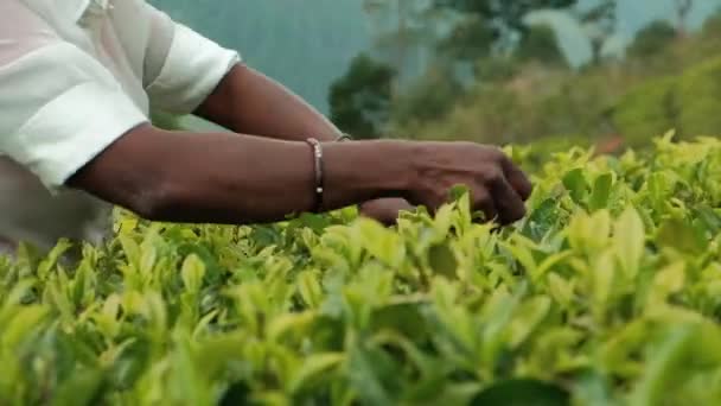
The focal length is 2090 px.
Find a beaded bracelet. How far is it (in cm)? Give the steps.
Location: (318, 172)
Edges: (316, 139), (319, 211)
Apparent size = sqrt((319 - 316)^2 + (211 - 139)^2) = 72 px
Real size: about 6.9 cm
Depth = focal length * real size / apparent size = 2090 * 6.9 / 72 = 200.3 cm
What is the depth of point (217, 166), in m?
1.948
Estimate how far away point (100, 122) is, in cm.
193.1
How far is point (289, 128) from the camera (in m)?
2.721
